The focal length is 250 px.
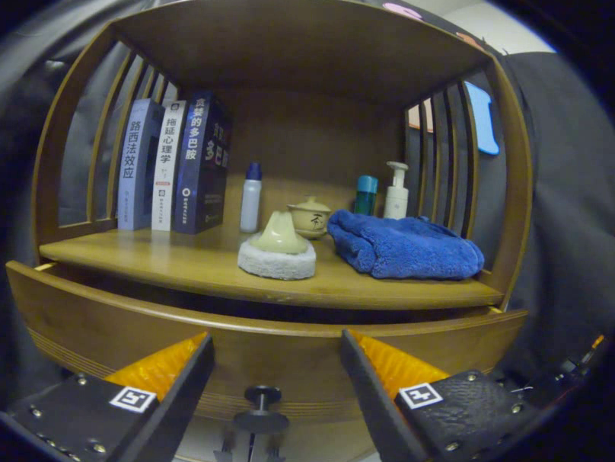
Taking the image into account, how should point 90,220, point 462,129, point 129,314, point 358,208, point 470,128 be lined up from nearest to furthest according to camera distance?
1. point 129,314
2. point 90,220
3. point 470,128
4. point 462,129
5. point 358,208

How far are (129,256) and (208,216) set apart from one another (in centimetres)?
22.0

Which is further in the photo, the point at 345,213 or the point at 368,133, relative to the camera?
the point at 368,133

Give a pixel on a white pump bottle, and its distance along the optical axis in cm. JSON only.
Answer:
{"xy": [396, 190], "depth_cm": 45.6}

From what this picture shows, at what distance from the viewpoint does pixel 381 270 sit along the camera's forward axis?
0.772ft

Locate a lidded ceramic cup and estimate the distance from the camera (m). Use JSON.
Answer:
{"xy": [309, 217], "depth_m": 0.417}

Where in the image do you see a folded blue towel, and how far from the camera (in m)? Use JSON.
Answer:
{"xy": [403, 245], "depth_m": 0.240}

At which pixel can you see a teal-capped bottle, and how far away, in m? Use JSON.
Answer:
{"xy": [365, 194], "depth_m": 0.447}

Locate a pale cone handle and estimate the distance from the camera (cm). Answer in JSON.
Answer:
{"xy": [277, 252], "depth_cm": 21.6}

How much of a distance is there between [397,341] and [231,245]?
9.64 inches

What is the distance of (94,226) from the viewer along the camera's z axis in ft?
0.845

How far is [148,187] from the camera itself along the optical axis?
13.50 inches

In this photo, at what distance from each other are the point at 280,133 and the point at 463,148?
0.365 meters

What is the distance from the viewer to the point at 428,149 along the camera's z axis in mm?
428

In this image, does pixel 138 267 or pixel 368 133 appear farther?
pixel 368 133

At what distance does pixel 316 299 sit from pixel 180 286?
10.9 centimetres

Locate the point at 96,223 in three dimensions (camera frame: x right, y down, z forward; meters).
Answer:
(-0.301, -0.017, 0.263)

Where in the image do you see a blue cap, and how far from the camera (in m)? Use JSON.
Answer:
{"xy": [254, 171], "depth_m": 0.419}

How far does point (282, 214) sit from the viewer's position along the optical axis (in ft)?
0.816

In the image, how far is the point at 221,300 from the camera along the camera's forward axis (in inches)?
7.16

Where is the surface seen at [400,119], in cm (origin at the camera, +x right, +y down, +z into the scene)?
(22.9, -30.5, 51.1)

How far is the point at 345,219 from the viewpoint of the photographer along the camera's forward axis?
13.36 inches

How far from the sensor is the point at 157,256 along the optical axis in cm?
21.9
